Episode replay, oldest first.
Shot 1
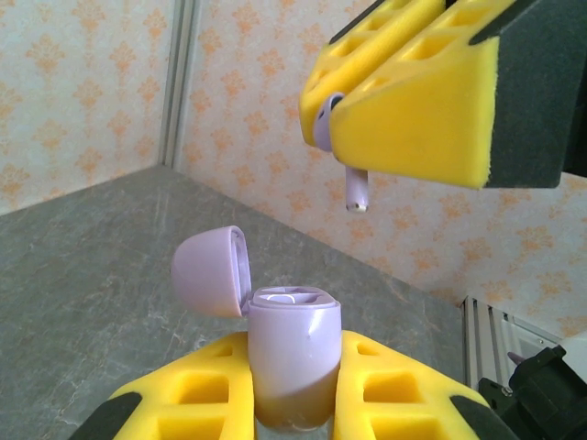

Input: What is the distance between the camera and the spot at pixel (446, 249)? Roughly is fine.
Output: 0.69 m
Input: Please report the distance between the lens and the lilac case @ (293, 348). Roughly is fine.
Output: 0.07 m
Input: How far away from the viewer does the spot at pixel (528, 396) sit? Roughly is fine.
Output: 0.37 m
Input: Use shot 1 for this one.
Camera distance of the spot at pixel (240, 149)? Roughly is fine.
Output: 0.79 m
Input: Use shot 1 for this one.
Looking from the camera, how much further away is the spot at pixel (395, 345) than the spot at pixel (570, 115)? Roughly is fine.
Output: 0.44 m
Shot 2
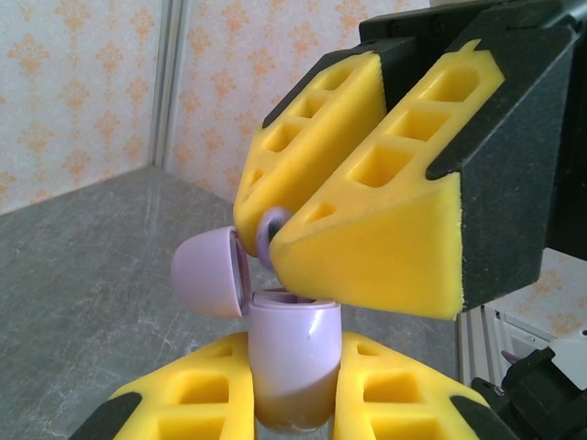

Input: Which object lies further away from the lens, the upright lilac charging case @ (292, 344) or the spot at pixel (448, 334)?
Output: The spot at pixel (448, 334)
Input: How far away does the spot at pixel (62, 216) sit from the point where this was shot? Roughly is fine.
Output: 0.58 m
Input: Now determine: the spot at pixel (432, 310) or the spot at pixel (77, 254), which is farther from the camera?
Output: The spot at pixel (77, 254)
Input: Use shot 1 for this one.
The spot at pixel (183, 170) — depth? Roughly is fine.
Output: 0.87 m
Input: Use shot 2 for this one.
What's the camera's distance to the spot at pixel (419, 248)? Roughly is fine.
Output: 0.07 m
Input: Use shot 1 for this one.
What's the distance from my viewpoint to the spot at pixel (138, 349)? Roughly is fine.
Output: 0.41 m
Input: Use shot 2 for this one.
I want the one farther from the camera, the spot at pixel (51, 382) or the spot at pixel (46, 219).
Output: The spot at pixel (46, 219)
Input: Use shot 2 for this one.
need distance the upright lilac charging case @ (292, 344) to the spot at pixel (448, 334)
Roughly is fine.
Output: 0.61 m
